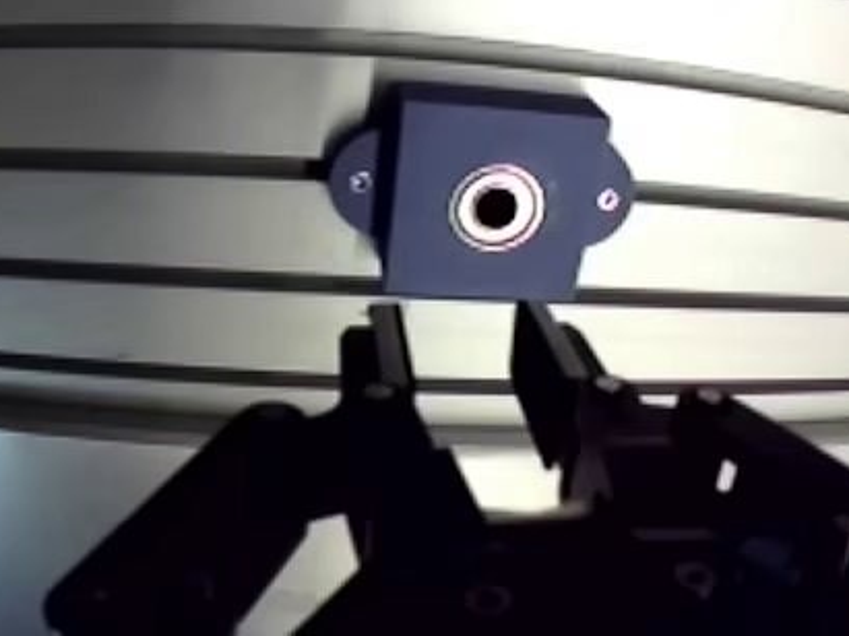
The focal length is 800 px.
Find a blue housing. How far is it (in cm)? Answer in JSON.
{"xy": [430, 149], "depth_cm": 26.8}
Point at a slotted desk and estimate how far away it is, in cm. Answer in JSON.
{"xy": [69, 207], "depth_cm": 30.7}
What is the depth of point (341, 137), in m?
0.292
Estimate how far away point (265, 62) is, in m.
0.278
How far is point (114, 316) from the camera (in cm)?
33.2
